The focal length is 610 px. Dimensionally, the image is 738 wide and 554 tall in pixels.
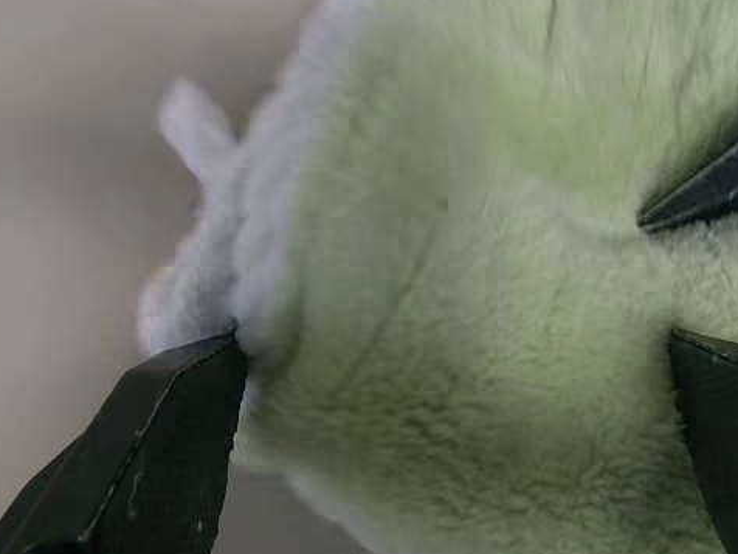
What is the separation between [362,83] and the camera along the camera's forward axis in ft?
0.297

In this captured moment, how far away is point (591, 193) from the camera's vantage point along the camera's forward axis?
101mm

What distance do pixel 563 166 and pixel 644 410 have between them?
1.62 inches

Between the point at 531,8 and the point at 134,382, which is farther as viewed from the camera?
the point at 531,8

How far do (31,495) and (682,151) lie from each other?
0.361 feet

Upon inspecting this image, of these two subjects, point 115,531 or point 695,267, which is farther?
point 695,267

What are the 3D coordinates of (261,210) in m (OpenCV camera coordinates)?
(-0.015, -0.009, 0.088)

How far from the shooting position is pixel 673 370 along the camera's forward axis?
0.298ft

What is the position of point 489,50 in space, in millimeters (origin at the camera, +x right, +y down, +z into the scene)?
(20, -37, 100)

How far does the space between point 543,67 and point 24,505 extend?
0.316ft

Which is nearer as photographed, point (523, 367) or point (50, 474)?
point (50, 474)

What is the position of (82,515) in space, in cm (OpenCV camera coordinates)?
(-2.7, 2.3, 5.8)

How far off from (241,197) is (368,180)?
0.061 feet

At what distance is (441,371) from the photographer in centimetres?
9.1

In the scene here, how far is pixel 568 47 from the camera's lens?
4.15 inches

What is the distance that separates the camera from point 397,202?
90mm

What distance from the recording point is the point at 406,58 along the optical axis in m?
0.093

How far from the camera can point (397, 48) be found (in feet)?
0.304

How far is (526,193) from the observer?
0.317 feet

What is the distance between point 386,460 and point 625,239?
5.3cm
